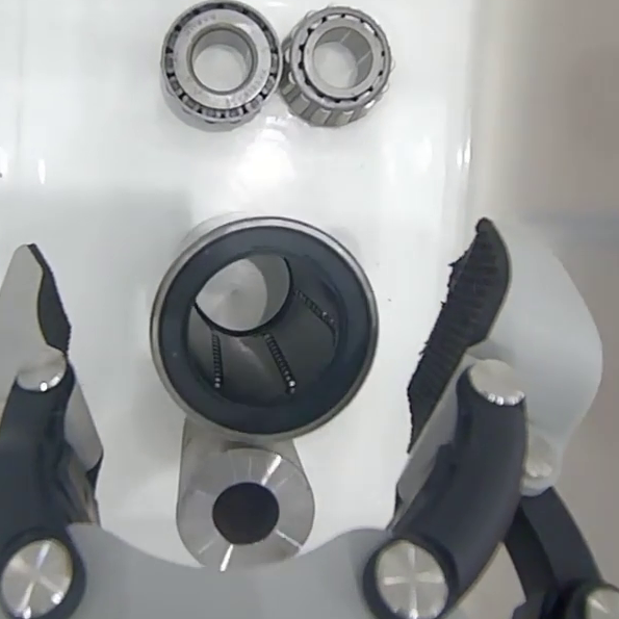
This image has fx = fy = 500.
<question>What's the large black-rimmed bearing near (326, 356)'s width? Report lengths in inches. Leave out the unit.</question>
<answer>2.0</answer>
